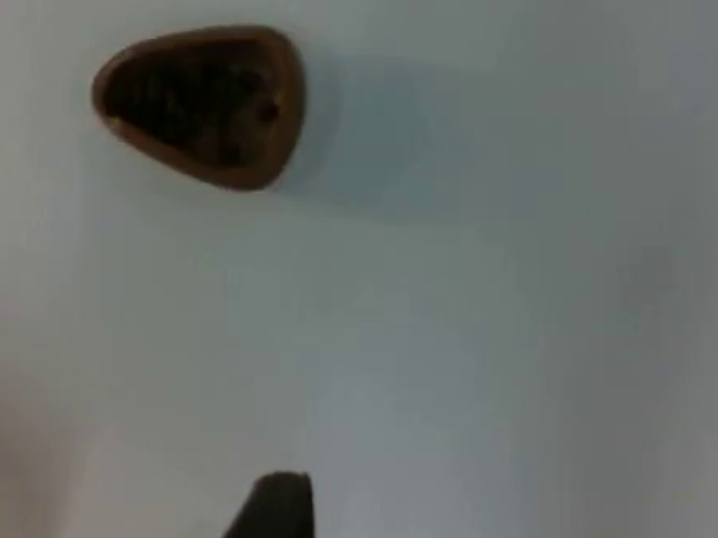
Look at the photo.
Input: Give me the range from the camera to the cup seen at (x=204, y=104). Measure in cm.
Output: Looks like 42.6 centimetres.
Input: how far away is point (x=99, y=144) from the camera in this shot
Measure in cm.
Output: Close to 44.5 centimetres.
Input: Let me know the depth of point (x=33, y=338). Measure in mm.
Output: Roughly 433 millimetres from the viewpoint.
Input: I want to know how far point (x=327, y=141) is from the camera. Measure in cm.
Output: It's roughly 43.7 centimetres from the lens.
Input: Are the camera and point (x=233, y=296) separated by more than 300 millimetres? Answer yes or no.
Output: yes
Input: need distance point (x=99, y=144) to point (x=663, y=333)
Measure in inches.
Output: Looks like 10.2 inches.
